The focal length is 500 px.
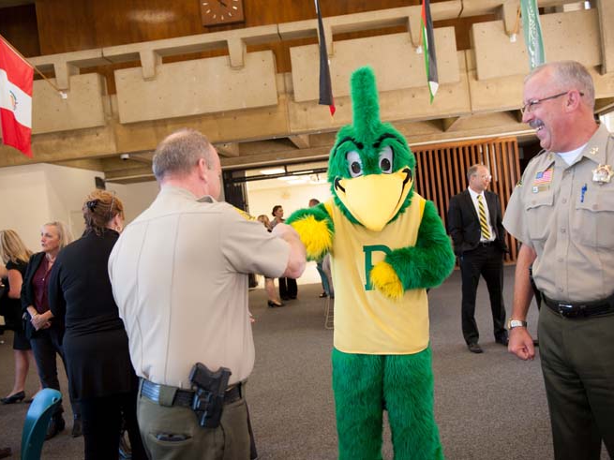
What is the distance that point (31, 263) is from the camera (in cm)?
348

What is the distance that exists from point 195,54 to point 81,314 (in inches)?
291

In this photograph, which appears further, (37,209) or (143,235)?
(37,209)

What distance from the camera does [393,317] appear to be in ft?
6.73

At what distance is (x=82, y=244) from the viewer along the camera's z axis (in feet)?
7.84

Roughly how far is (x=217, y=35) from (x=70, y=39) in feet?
14.4

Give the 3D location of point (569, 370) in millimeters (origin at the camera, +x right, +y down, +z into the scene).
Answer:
(913, 489, 1698)

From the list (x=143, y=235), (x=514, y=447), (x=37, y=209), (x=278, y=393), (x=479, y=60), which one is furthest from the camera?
(x=37, y=209)

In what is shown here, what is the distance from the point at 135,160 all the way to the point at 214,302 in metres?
8.64

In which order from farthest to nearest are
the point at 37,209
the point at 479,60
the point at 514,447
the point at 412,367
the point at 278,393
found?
the point at 37,209
the point at 479,60
the point at 278,393
the point at 514,447
the point at 412,367

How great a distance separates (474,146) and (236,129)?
625 centimetres

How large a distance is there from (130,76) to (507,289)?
6197mm

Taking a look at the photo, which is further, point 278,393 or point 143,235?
point 278,393

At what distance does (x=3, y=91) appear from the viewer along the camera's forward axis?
5186 mm

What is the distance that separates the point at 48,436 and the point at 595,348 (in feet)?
11.7

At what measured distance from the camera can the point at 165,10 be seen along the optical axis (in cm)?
896

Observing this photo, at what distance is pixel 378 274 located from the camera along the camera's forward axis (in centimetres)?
202

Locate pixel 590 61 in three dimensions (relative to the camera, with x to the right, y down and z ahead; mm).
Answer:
(3250, -1937, 5596)

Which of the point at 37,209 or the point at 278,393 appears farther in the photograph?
the point at 37,209

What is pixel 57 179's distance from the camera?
297 inches

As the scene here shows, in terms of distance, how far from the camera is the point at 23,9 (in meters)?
9.46

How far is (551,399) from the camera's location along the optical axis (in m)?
1.79

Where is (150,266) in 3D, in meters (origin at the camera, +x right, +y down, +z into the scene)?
(-0.46, 0.11, 1.47)
